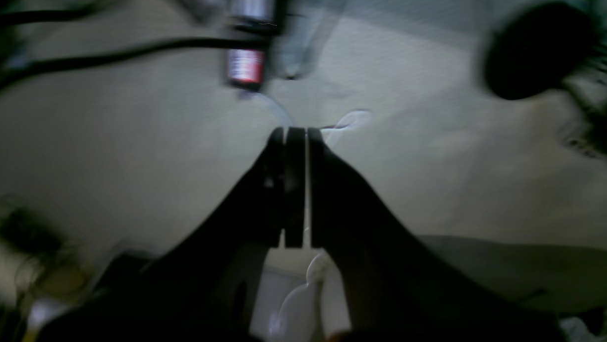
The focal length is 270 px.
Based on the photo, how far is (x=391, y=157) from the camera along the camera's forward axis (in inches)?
10.31

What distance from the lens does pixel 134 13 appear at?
0.191 meters

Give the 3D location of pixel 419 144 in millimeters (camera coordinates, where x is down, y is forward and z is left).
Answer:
(-25, 252, -107)

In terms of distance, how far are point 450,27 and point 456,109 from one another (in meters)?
0.066

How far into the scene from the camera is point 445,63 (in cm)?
20.8

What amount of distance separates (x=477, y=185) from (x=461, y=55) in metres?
0.138

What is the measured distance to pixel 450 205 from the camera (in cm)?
29.2

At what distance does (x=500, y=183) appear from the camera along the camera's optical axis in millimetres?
272

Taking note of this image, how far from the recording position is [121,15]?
191mm

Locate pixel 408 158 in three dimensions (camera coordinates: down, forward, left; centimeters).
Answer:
(-1.2, 26.2, -10.0)

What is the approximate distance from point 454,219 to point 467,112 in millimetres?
130

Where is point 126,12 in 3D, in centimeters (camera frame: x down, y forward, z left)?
(-11.2, 19.0, 12.5)

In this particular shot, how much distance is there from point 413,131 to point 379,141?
3.1cm

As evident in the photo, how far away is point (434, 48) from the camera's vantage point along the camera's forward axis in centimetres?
20.1

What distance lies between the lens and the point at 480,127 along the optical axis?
237 mm

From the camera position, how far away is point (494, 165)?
10.22 inches

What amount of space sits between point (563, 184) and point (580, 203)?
0.037 m
